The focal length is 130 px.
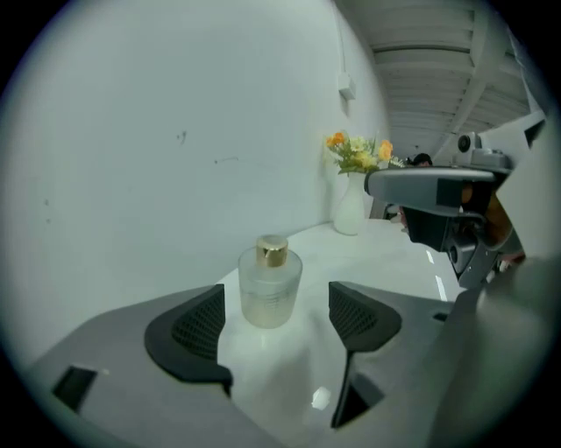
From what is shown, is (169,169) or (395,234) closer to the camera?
(169,169)

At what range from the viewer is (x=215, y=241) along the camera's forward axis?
241 millimetres

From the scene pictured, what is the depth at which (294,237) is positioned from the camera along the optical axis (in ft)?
1.254

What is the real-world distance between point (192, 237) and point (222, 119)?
0.700 feet

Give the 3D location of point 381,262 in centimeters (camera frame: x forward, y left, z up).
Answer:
(30.1, -27.4, -10.6)

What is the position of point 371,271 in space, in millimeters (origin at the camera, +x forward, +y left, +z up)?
(266, -212, -115)

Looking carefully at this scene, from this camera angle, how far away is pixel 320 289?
21.8cm

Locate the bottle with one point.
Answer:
[270, 284]

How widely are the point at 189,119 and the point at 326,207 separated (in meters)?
0.484

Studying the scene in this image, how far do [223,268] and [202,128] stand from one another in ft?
0.887

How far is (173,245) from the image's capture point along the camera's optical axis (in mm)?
189

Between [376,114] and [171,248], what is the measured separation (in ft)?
4.896

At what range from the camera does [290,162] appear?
31.4 centimetres

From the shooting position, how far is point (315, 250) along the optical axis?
33.2 cm

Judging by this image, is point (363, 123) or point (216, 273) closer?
point (216, 273)

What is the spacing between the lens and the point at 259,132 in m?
0.236

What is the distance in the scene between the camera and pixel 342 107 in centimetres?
40.5

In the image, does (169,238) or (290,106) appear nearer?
(169,238)
